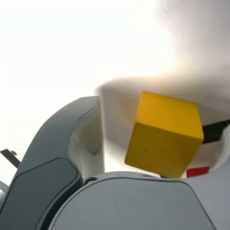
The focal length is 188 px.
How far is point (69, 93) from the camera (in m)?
0.165
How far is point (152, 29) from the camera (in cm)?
11.7
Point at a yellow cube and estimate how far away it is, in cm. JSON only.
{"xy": [165, 134], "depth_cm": 11.1}
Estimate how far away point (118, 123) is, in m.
0.167
